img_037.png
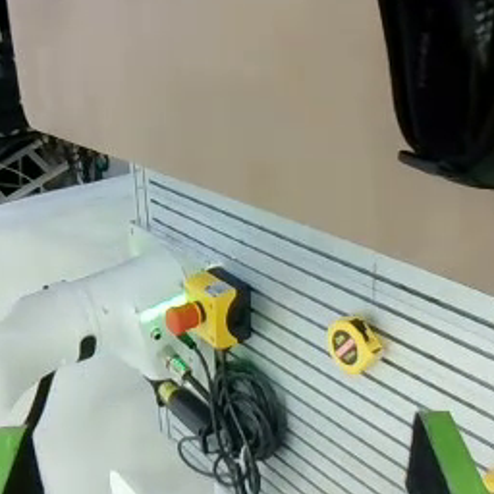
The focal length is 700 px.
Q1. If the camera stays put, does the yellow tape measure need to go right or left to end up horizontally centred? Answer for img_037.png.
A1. left

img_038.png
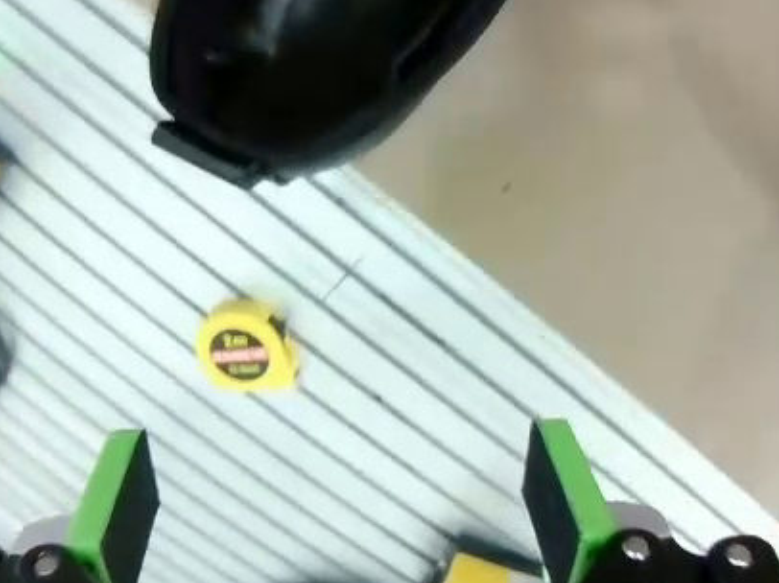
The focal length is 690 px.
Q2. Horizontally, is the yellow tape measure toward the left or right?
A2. left

